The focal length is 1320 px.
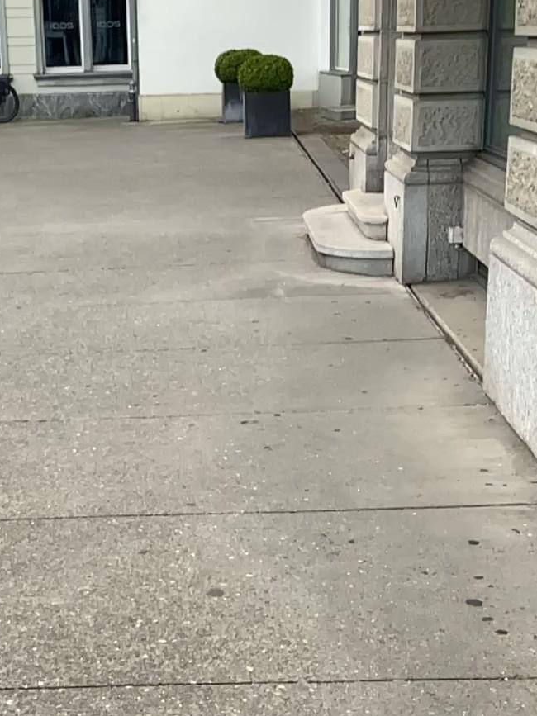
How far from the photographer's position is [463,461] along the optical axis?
4.76 metres

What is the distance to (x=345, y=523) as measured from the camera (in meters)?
4.13

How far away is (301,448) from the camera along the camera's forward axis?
490cm

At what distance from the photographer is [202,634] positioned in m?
3.35

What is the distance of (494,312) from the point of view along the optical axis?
15.8ft

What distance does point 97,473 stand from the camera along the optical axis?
15.1 ft

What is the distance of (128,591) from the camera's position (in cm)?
361
